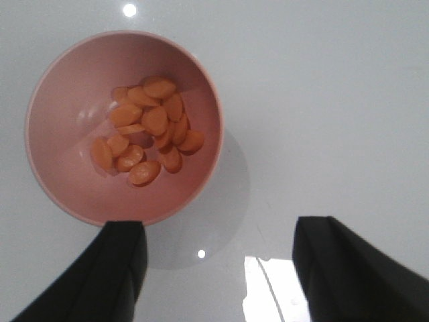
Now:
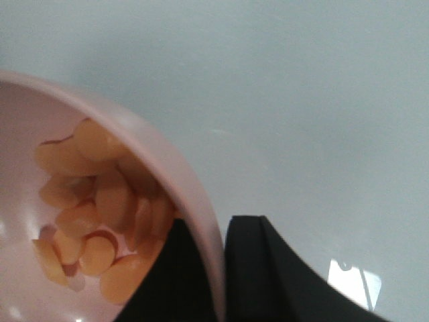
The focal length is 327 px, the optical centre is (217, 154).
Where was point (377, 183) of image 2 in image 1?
[226, 72]
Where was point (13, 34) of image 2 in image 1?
out of view
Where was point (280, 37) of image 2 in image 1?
out of view
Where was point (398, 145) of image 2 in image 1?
[235, 46]
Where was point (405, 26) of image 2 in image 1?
out of view
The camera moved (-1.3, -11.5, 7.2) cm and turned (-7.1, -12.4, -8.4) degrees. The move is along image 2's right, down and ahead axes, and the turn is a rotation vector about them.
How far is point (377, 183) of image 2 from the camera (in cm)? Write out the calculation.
Match in image 1: (226, 72)
Lens distortion: small
With the camera's turn undone = (226, 72) rotated by (7.1, 12.4, 8.4) degrees = (316, 31)
Parallax in y = 31 − 183 = -152 px
Pixels from centre = 31 − 154 = -123 px
Depth = (focal length × move down − pixels from centre × move ahead) / parallax = (327 × (-11.5) − (-123) × 7.2) / (-152) = (-3760.5 − (-885.6)) / (-152) = -2874.9 / (-152) = 18.9 cm
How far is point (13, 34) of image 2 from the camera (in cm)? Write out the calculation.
Match in image 1: out of view, so can't triangulate
Depth ≈ 24.7 cm
